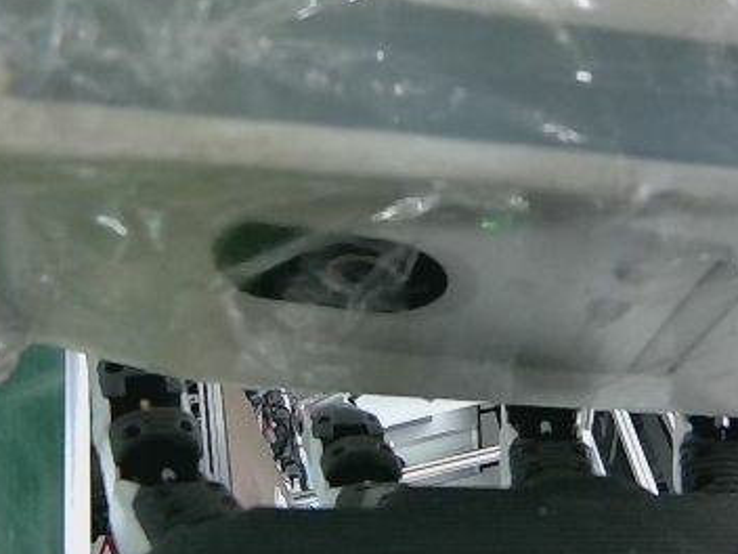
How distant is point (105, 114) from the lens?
0.25 meters

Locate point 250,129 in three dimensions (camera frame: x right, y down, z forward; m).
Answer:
(-0.029, -0.037, 0.242)

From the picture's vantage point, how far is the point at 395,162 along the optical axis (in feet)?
0.78

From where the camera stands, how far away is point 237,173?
9.65 inches

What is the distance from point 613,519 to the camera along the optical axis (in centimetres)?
13.9

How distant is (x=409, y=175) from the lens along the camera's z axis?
0.782ft

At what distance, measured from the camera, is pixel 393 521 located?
13.9cm

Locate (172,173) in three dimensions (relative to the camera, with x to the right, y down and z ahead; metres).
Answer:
(-0.049, -0.026, 0.248)

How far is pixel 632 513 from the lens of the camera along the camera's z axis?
0.471ft

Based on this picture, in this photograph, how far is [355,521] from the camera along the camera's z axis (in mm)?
139

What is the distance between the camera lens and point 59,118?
0.25 m
